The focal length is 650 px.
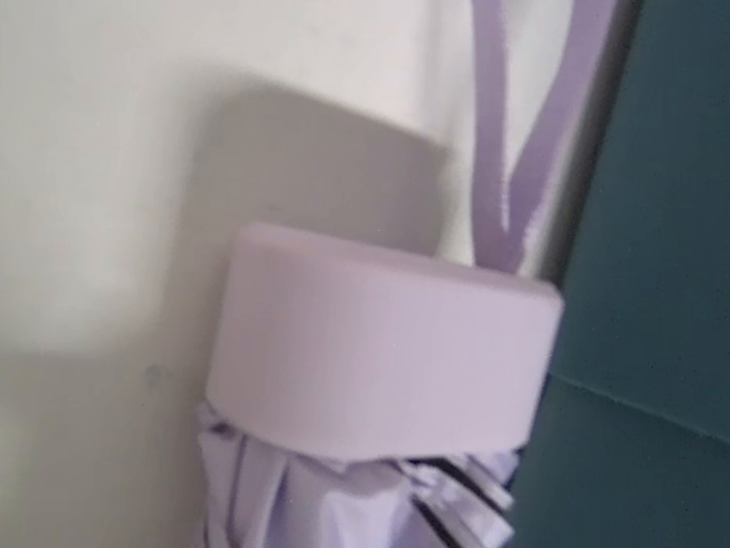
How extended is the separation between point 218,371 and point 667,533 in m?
0.09

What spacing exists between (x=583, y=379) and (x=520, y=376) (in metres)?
0.05

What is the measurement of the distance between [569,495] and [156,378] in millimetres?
95

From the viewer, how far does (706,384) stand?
0.12 m

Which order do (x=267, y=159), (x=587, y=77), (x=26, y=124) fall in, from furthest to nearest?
(x=587, y=77) → (x=267, y=159) → (x=26, y=124)

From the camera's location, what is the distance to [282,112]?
0.09m

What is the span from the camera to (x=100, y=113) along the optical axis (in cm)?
6.9

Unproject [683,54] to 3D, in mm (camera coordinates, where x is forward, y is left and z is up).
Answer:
(130, -53, 34)

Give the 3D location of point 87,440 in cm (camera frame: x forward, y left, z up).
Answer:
(7.7, 3.5, -2.0)

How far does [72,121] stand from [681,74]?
10.6cm

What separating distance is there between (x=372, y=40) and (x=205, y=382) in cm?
4.9

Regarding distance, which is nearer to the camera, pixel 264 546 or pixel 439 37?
pixel 264 546

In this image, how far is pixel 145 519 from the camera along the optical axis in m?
0.09

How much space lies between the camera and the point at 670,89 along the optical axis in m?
0.13

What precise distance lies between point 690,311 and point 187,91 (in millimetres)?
93

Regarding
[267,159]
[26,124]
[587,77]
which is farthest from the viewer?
[587,77]

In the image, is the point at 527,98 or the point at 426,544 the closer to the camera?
the point at 426,544

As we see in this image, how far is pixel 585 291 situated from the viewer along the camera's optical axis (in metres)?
0.14

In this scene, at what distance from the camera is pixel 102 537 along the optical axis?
8.1cm

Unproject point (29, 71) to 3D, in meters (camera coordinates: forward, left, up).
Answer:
(0.063, 0.034, 0.019)

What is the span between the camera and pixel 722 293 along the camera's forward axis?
0.400 feet

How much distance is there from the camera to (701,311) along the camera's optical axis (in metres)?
0.12

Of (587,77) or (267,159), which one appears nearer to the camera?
(267,159)
